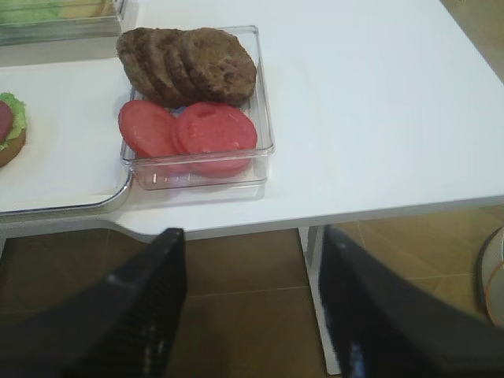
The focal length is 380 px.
| the red slice at (5, 113) lateral position vs fingertips | 0.25 metres left |
| lens-to-red slice at (5, 113) distance | 0.39 metres |
